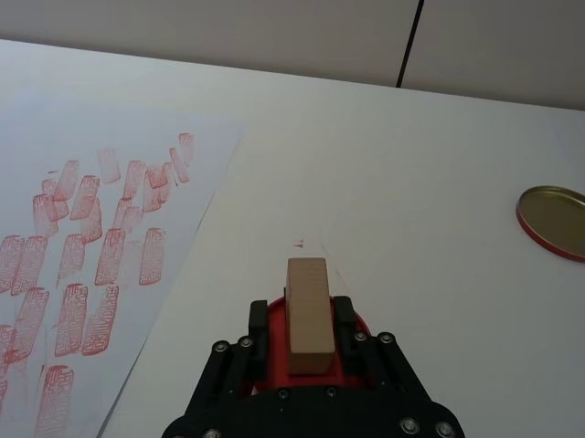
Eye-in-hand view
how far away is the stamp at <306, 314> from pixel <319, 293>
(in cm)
1.2 cm

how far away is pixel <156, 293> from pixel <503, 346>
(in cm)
20.0 cm

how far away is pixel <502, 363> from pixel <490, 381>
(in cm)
1.4 cm

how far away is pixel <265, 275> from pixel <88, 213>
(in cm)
13.1 cm

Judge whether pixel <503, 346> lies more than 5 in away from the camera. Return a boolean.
true

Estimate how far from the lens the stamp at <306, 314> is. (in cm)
16.1 cm

